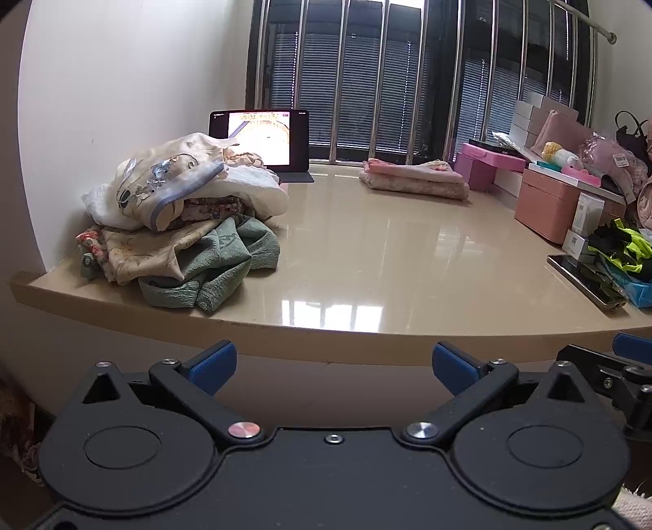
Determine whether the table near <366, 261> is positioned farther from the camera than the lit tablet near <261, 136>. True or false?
false
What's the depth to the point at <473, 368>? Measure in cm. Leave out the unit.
9.9
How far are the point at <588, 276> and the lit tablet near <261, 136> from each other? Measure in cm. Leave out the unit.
84.9
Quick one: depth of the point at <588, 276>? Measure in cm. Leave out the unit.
38.3
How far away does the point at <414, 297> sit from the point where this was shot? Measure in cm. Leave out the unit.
32.4
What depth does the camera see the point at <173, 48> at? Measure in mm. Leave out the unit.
501
